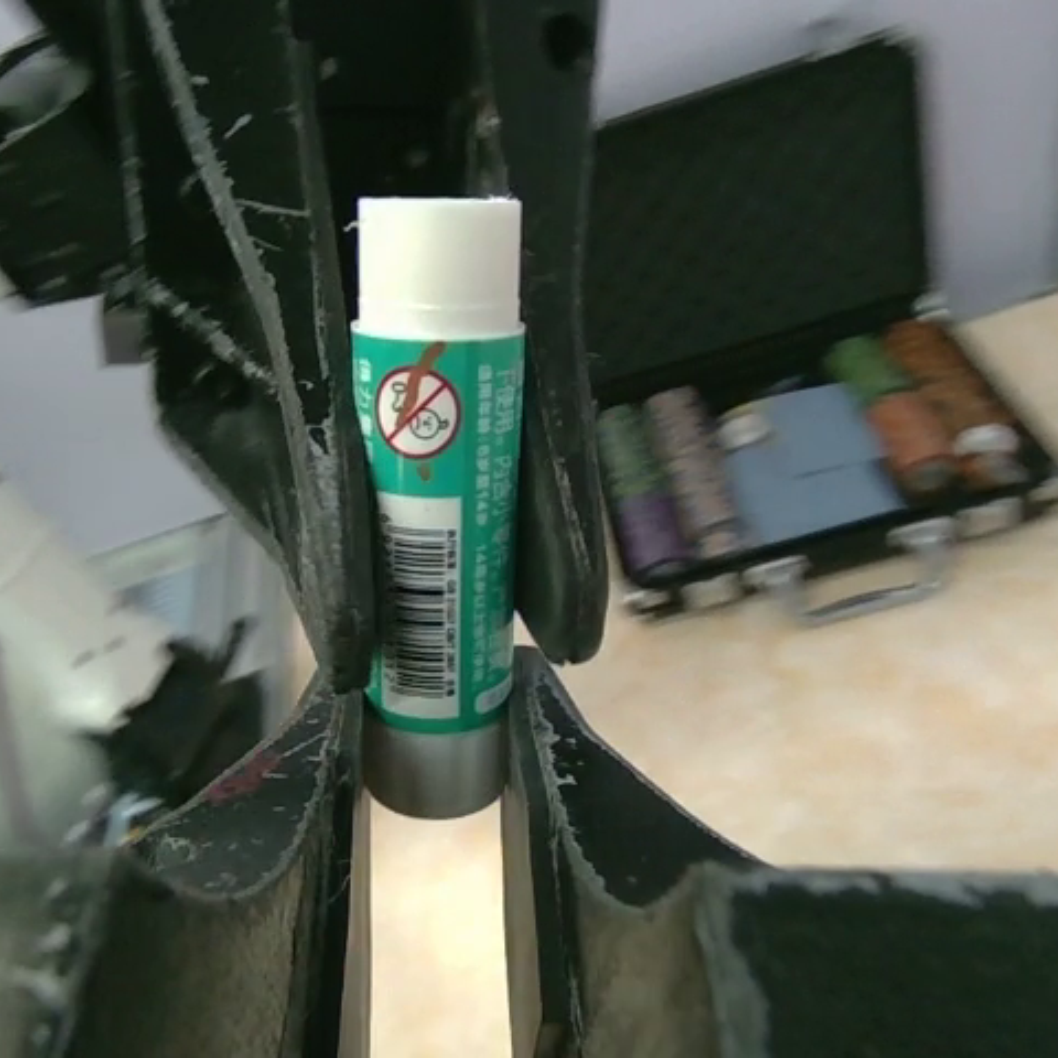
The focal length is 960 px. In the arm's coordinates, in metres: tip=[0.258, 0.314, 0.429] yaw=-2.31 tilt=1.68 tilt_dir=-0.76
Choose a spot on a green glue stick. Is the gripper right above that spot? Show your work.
Green glue stick: at (437, 331)
Going straight down, the gripper lands at: (449, 667)
Offset right in the image ≈ 0.016 m
Offset up in the image ≈ -0.009 m (measured in the arm's xy plane; from this camera angle, the point appears above the landing spot)
Image right, in the arm's axes = (cos(yaw), sin(yaw)) = (cos(-2.31), sin(-2.31)) = (-0.674, -0.739)
Image up, in the arm's axes = (-sin(yaw), cos(yaw)) = (0.739, -0.674)
Move = offset right × image right + offset up × image up = 0.016 × (-0.674, -0.739) + (-0.009) × (0.739, -0.674) = (-0.017, -0.006) m
Goal = tip + move = (0.258, 0.314) + (-0.017, -0.006) = (0.241, 0.308) m
Distance to move = √((-0.017)² + (-0.006)²) = 0.018 m
Lined up (within 0.02 m)? 0.018 < 0.02, so yes
